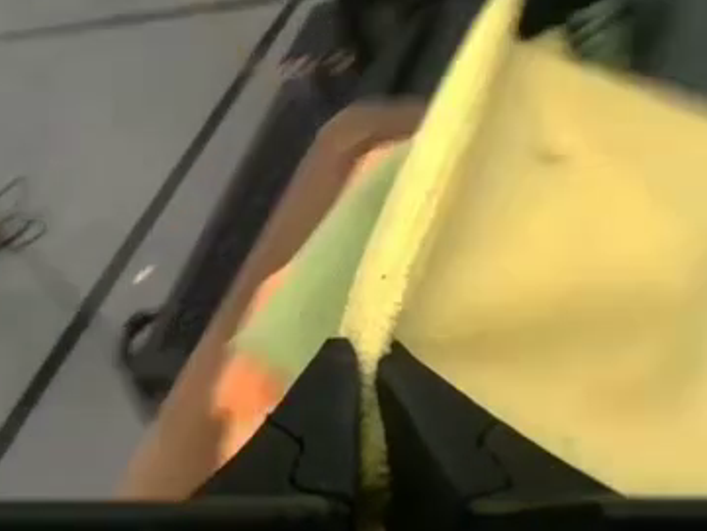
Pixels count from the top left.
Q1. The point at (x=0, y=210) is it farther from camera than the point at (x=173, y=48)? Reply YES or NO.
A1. NO

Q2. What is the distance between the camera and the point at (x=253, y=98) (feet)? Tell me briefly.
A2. 7.1 ft from the camera.

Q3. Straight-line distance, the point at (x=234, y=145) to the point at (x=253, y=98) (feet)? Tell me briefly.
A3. Around 0.8 ft.

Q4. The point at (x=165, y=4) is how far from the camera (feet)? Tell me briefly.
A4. 9.4 ft.

